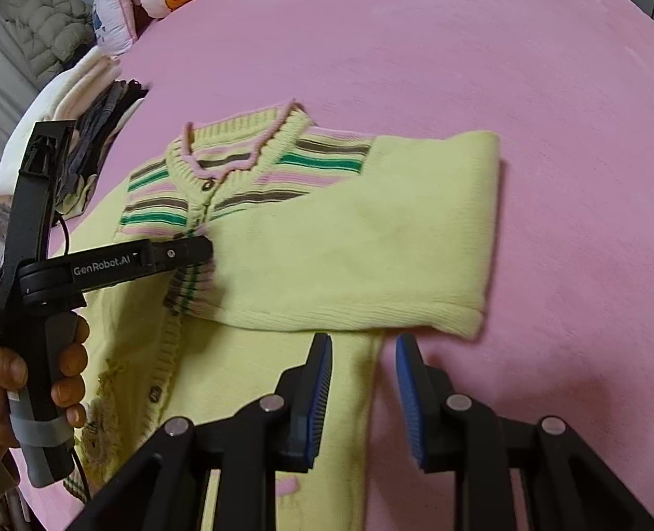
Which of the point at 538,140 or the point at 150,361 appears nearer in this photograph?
the point at 538,140

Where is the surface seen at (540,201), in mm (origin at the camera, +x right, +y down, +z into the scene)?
(126, -38, 157)

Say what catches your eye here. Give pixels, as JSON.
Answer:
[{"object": "grey padded jacket", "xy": [45, 31]}]

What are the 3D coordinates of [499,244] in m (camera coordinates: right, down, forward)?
(0.095, -0.012, 0.157)

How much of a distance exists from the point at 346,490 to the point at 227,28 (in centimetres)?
68.2

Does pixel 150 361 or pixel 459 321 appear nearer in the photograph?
pixel 459 321

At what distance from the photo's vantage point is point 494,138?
0.163 m

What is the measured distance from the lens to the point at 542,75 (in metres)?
0.190

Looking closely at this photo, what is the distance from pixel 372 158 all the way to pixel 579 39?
0.286 meters

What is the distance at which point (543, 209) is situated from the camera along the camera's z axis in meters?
0.154

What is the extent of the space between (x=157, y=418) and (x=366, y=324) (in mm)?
170

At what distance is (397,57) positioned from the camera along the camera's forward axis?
0.835 ft

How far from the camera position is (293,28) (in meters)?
0.358

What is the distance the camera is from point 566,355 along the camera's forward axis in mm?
121

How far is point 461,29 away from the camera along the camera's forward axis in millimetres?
245

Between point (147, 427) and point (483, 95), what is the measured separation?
362 mm

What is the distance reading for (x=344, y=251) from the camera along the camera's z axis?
18.2 centimetres

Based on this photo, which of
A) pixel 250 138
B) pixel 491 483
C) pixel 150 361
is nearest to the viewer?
pixel 491 483
